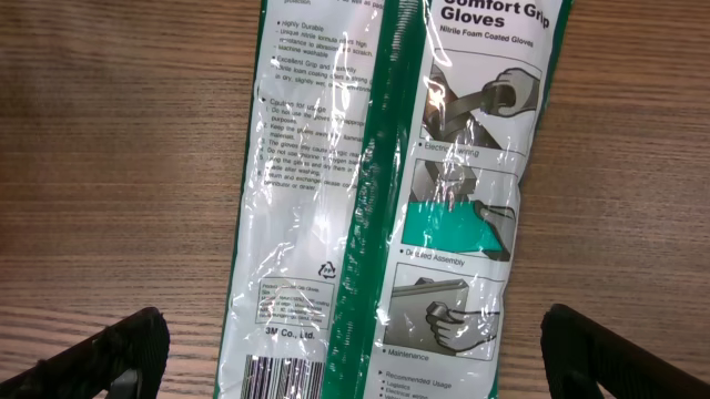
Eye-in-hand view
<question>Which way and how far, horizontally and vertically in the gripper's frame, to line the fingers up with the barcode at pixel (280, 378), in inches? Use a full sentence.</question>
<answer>In the gripper's frame, pointing the fingers straight at the barcode at pixel (280, 378) calls for a shift of 1.4 inches to the left and 3.0 inches down.</answer>
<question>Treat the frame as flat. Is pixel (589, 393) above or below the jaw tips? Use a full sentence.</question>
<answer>In the frame, pixel (589, 393) is below the jaw tips.</answer>
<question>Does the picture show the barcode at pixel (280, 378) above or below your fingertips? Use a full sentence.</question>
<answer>The barcode at pixel (280, 378) appears below the fingertips in the picture.</answer>
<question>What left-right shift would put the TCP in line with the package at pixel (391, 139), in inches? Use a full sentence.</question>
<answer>The lateral offset of the package at pixel (391, 139) from the gripper fingertips is 0.6 inches to the right.</answer>
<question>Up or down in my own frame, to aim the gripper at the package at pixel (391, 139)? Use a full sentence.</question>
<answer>In the gripper's frame, the vertical direction toward the package at pixel (391, 139) is up.</answer>
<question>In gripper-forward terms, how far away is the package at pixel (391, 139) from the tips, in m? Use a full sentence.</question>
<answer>The forward distance from the fingertips along the tool axis to the package at pixel (391, 139) is 0.083 metres.</answer>
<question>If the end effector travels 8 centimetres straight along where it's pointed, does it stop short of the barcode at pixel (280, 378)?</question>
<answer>no</answer>
